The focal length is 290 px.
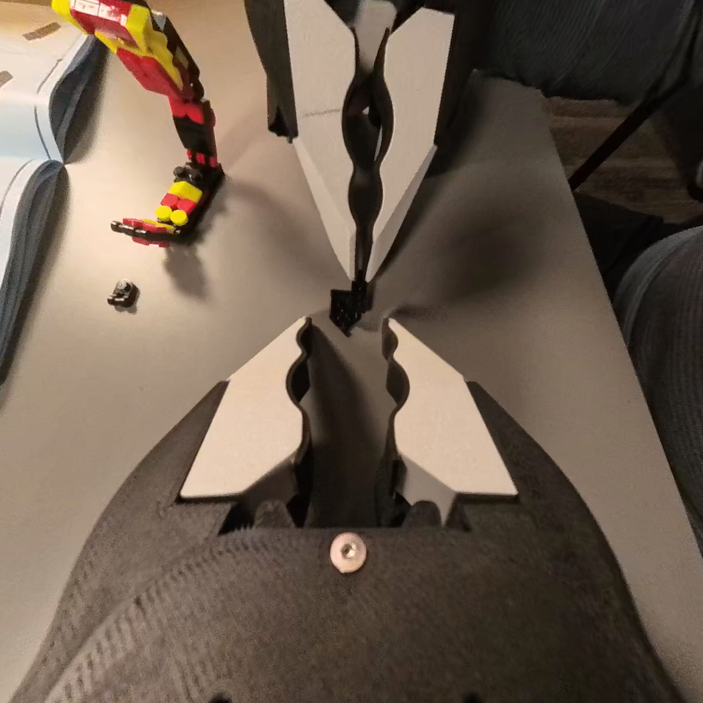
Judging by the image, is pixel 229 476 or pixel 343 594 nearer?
pixel 343 594

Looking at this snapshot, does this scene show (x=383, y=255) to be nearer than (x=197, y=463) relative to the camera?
No

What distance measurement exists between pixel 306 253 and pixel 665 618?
0.243 meters

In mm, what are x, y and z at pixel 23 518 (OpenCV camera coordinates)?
(-132, 67, 119)

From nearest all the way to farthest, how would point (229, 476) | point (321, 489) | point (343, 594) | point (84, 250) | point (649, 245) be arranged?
point (343, 594) < point (229, 476) < point (321, 489) < point (84, 250) < point (649, 245)

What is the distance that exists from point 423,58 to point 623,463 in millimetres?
206

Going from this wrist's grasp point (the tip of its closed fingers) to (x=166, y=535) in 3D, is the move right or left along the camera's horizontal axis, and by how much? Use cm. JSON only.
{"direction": "left", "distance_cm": 3.5}

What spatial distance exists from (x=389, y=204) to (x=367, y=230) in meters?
0.014

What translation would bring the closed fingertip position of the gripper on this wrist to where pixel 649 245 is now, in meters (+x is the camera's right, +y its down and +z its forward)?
(0.288, -0.087, 0.133)

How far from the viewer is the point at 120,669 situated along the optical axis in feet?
0.126

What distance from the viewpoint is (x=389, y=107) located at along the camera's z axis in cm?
12.1

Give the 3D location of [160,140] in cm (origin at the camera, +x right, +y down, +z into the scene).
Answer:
(-11.6, -12.8, 17.9)

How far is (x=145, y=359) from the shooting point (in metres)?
0.142

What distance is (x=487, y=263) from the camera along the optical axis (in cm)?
17.7

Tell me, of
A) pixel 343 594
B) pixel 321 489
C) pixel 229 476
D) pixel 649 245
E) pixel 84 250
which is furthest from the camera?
pixel 649 245

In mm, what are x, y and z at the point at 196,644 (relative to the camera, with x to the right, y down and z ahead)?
(-21, 40, 41)

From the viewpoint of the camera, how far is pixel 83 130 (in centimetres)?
17.6

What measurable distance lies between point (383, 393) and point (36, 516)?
154 millimetres

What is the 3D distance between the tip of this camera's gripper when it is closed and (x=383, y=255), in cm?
3.7

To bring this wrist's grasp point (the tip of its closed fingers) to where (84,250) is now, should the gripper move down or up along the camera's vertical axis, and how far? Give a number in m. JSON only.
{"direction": "up", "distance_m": 0.037}

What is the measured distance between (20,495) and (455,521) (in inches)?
6.68

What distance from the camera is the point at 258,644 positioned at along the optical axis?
0.041 m

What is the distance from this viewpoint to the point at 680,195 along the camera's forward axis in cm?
114.7

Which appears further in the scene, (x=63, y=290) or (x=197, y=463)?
(x=63, y=290)

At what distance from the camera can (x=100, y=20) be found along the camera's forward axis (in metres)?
0.098

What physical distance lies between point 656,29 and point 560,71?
0.054m

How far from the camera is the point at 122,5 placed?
96mm
